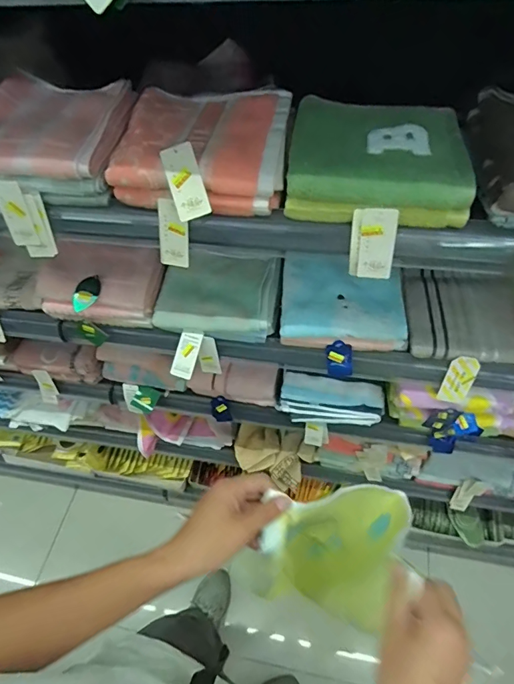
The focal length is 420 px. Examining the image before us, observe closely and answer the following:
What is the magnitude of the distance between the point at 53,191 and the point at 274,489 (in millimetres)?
430

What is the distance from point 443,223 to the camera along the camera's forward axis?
17.08 inches

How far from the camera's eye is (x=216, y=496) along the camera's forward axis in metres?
0.415

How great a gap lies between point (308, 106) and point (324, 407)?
52.5 cm

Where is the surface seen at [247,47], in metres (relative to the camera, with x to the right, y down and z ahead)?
(-0.018, -0.536, 0.767)

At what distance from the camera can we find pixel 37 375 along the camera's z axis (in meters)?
0.949

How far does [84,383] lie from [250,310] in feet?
1.643

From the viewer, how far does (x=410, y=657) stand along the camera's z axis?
0.330 metres

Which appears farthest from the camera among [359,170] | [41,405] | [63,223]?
[41,405]

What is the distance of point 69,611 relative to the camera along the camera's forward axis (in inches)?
14.49

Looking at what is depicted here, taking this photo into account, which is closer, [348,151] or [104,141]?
[348,151]

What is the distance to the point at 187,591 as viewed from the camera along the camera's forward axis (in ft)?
4.384

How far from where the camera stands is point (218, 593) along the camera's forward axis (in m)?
1.324

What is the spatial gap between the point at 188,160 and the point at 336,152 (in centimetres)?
15.7

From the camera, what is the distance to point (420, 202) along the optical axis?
0.420 meters

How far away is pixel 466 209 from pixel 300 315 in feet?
0.935

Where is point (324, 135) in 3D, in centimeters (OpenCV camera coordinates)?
(7.4, -22.6, 46.2)

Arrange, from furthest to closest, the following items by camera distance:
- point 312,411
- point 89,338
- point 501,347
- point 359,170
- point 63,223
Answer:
1. point 312,411
2. point 89,338
3. point 501,347
4. point 63,223
5. point 359,170

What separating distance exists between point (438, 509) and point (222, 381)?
2.662ft

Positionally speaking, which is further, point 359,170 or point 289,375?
point 289,375

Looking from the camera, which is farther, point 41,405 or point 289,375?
point 41,405

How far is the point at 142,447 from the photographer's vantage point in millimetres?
1167

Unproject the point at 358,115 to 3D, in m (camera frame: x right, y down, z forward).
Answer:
(0.116, -0.261, 0.486)
